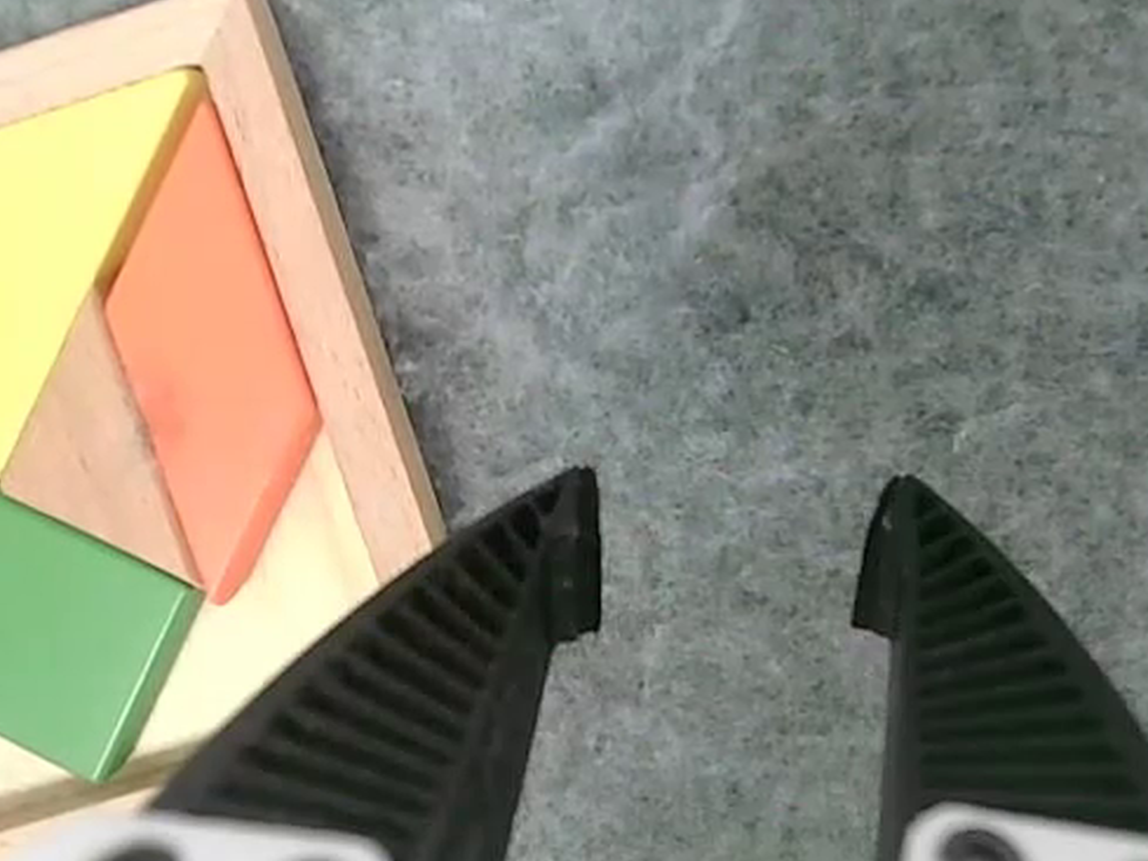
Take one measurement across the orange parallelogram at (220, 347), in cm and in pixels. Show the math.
Actual size ≈ 2.8 cm
Edges: (126, 380), (290, 323)
Apparent size = √((290 − 126)² + (380 − 323)²) = 174 px
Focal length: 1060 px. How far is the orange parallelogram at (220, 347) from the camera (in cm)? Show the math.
Distance = focal length × actual size ÷ apparent size = 1060 × 2.8 ÷ 174 = 17.1 cm
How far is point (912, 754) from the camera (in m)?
0.09
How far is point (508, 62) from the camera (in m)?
0.17
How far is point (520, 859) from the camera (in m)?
0.18
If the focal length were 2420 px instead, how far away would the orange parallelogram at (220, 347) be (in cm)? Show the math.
Distance = focal length × actual size ÷ apparent size = 2420 × 2.8 ÷ 174 = 38.9 cm
